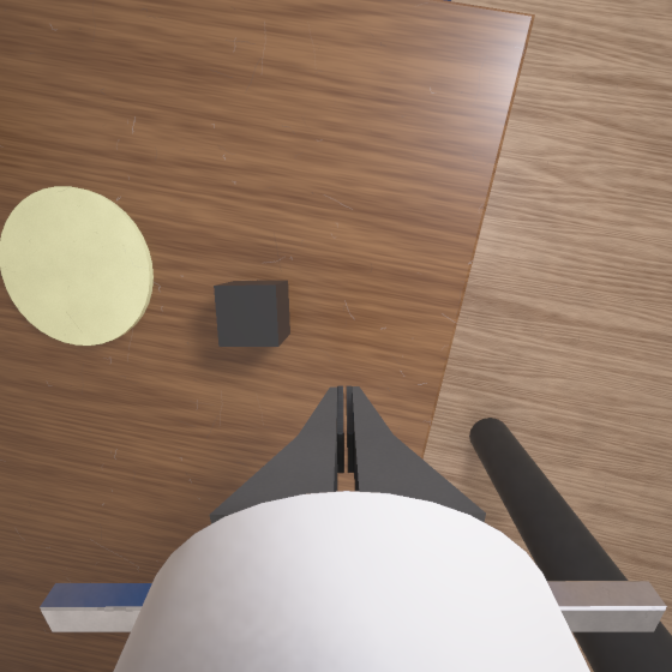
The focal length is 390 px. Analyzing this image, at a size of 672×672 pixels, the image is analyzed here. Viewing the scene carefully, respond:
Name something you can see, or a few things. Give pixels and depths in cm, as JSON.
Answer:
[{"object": "block", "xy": [252, 313], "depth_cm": 19.4}, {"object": "coaster", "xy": [76, 265], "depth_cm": 22.3}]

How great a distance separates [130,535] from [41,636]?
12.1 cm

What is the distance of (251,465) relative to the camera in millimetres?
246

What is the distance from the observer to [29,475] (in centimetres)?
26.1

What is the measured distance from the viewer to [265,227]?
214 mm

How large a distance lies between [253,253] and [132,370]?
0.343ft

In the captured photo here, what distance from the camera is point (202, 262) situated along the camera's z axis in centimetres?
22.1

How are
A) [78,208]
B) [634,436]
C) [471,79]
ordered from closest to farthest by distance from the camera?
[471,79] → [78,208] → [634,436]

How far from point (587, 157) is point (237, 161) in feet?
2.739

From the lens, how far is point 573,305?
0.842m

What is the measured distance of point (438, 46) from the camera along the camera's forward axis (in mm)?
190

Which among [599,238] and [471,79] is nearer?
[471,79]

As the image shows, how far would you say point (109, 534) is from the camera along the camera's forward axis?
0.266m

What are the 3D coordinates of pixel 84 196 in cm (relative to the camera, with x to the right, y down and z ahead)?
(-13.7, -7.6, 21.4)

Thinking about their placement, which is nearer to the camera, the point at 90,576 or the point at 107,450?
the point at 107,450

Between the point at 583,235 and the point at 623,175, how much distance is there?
0.427 feet

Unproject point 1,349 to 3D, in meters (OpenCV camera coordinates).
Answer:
(-0.206, 0.009, 0.243)

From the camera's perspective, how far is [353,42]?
192 mm
